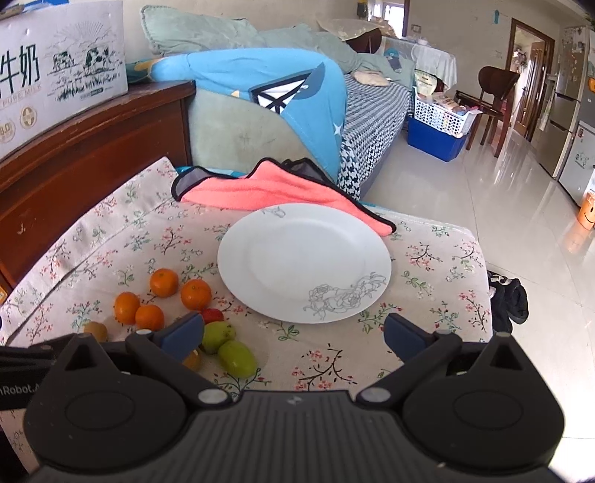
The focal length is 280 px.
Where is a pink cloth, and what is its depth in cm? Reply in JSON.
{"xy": [269, 187], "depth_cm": 41.2}
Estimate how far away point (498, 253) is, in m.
0.892
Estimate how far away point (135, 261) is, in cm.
31.7
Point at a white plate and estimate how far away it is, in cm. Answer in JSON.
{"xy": [298, 262], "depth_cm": 32.9}
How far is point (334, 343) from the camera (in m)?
0.252
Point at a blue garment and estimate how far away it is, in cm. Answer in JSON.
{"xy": [298, 84], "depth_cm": 38.3}
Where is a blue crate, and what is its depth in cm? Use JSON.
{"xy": [422, 136], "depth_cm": 154.8}
